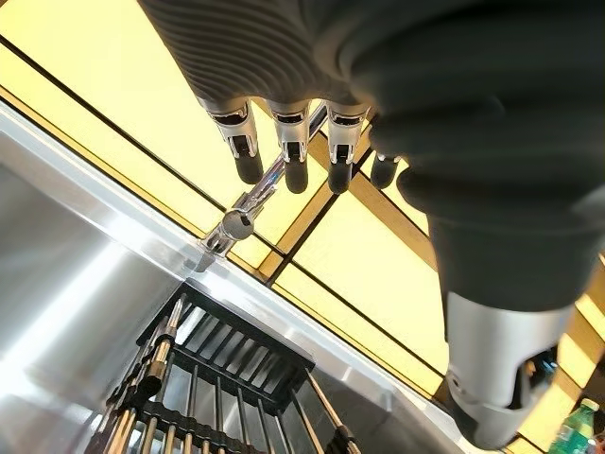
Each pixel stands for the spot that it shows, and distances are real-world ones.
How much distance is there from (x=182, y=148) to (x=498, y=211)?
2.078 feet

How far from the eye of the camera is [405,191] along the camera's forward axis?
0.244 feet

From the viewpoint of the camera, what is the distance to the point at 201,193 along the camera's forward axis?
2.030ft

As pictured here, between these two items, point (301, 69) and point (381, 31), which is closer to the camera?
point (381, 31)

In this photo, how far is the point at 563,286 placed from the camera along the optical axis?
0.063 meters

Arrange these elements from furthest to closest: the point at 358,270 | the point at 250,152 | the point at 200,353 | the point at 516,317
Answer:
the point at 358,270
the point at 200,353
the point at 250,152
the point at 516,317

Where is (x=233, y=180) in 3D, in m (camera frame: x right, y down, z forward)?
(-0.159, -0.133, 0.620)

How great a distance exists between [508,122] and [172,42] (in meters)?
0.077

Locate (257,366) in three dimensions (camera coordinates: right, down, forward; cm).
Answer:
(-7.6, 17.9, 43.1)

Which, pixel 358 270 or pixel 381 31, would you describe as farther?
pixel 358 270

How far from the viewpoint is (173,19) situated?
0.067 metres

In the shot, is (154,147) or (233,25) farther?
(154,147)

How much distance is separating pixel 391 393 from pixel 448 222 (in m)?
0.652

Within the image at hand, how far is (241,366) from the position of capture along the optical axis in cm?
42.3

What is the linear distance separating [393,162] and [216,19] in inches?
4.68

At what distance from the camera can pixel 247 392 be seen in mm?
420

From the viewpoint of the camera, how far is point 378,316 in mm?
863

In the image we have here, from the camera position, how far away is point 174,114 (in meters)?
0.575

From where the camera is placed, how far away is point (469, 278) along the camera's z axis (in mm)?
72

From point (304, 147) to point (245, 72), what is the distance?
3.74 inches

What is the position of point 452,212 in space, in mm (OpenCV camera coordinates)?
(31, -7, 64)

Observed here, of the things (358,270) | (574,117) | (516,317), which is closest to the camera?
(574,117)
